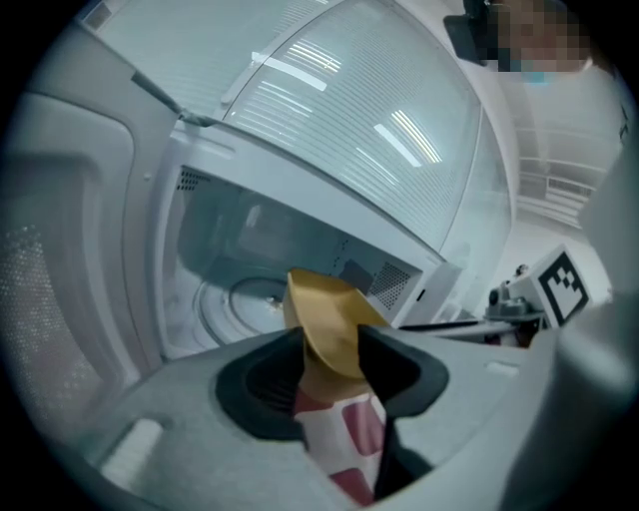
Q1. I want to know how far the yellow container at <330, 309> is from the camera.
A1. 0.189 m

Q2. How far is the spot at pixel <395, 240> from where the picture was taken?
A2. 0.156 m

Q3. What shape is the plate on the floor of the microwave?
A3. Round

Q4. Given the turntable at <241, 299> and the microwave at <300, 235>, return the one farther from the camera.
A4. the microwave

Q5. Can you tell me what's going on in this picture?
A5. A gripper with black fingers holds a yellow object in front of an open white microwave.

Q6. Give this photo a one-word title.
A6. Reheating

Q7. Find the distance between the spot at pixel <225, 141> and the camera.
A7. 0.075 m

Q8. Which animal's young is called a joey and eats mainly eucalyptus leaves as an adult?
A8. The koala

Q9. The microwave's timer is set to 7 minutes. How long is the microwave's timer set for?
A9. The microwave's timer is set for 7 minutes.

